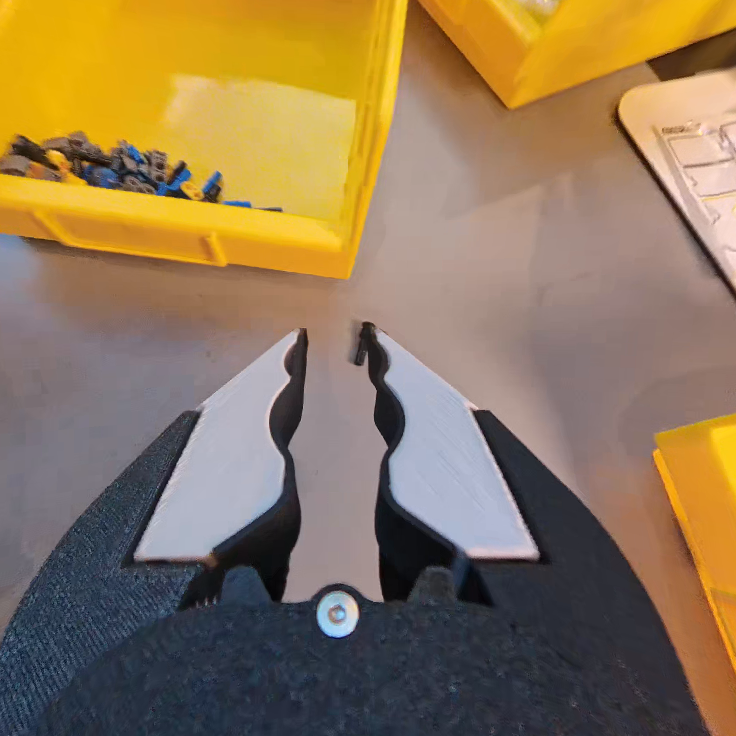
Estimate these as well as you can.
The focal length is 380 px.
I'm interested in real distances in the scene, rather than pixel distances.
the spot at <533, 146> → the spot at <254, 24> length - 22 cm
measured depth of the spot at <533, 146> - 27 cm
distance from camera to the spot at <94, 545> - 6 cm
